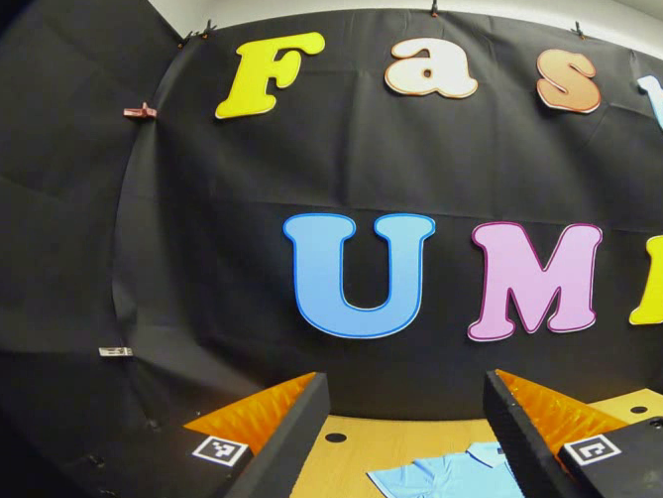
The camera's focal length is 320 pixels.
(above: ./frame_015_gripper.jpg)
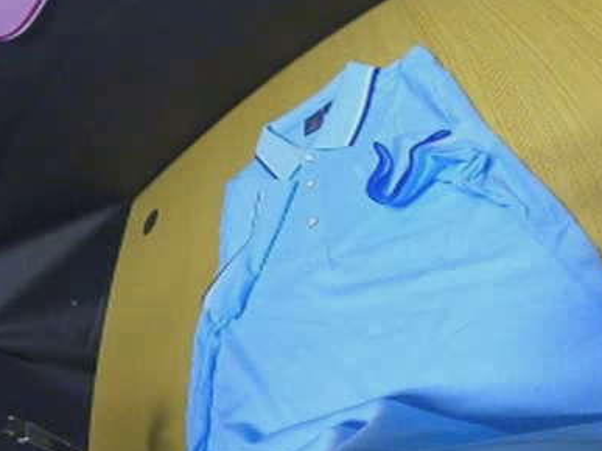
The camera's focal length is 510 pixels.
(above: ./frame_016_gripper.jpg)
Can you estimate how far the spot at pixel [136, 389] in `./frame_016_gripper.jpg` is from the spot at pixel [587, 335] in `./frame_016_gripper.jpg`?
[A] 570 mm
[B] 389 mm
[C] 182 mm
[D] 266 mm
A
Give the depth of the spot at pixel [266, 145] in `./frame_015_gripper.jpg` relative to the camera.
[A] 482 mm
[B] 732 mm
B
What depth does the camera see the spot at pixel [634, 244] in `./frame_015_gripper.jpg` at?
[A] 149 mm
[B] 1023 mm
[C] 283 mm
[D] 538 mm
D
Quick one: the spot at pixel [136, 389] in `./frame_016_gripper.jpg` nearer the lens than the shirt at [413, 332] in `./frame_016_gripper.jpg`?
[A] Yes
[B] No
B
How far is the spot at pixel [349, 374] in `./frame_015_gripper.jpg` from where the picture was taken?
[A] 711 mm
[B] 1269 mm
A
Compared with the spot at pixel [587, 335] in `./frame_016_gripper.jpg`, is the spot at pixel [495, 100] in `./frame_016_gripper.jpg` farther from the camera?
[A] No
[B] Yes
B
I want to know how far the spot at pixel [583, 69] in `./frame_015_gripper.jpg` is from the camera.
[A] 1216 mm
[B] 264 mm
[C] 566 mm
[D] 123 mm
C
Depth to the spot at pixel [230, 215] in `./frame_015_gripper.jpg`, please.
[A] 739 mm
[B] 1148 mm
A
